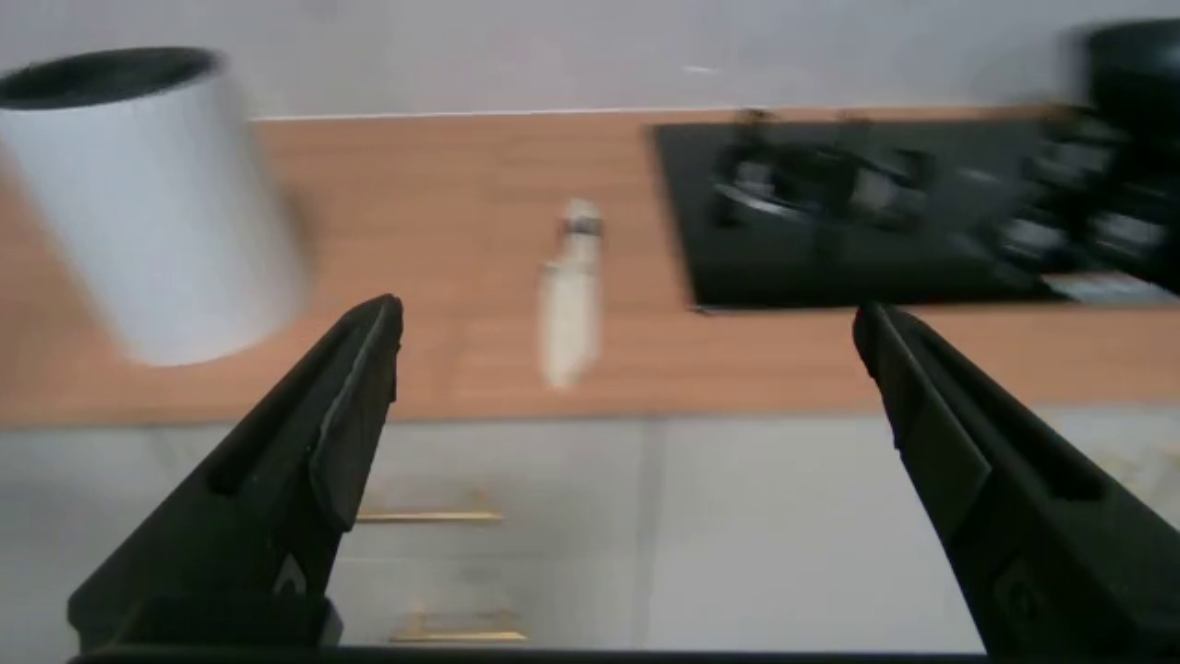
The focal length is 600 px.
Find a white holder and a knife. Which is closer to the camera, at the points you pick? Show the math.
White holder: at (157, 194), depth ≈ 37.7 cm
Knife: at (568, 318), depth ≈ 47.5 cm
Depths: 37.7 < 47.5
Answer: white holder
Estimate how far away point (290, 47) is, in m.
0.811
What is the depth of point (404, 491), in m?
0.506
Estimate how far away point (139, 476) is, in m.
0.484
